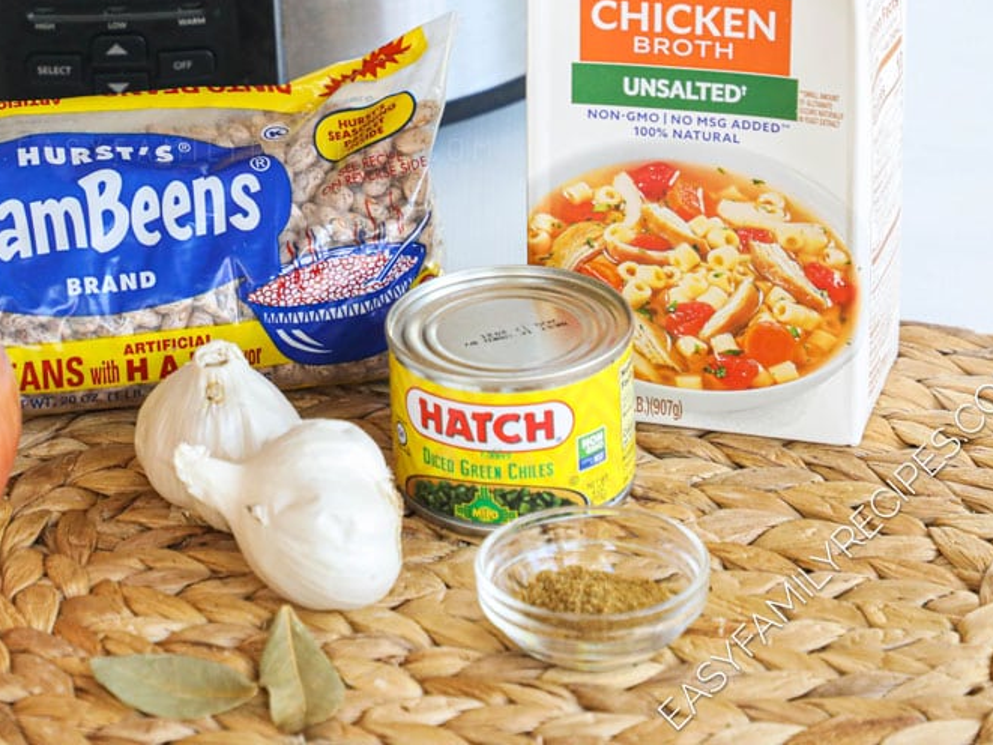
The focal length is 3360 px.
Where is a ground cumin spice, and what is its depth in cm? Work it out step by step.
Pixel: (588, 591)
Endpoints: (514, 588), (667, 594)
Size in the image = sqrt((667 - 514)**2 + (594 - 588)**2) = 153 px
True size ~ 4.0 cm
Depth = focal length * true size / size in the image = 3360 * 4.0 / 153 = 87.8 cm
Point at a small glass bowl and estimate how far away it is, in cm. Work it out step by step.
Pixel: (595, 553)
Endpoints: (476, 583), (708, 580)
Size in the image = sqrt((708 - 476)**2 + (583 - 580)**2) = 232 px
True size ~ 6.1 cm
Depth = focal length * true size / size in the image = 3360 * 6.1 / 232 = 88.3 cm
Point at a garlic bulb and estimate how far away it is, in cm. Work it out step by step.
Pixel: (308, 512)
Endpoints: (185, 445), (398, 570)
Size in the image = sqrt((398 - 185)**2 + (570 - 445)**2) = 247 px
True size ~ 6.5 cm
Depth = focal length * true size / size in the image = 3360 * 6.5 / 247 = 88.4 cm
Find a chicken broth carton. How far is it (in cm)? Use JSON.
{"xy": [727, 41], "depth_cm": 89.9}
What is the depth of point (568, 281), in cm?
92.6
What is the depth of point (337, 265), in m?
0.975
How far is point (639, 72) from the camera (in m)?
0.914
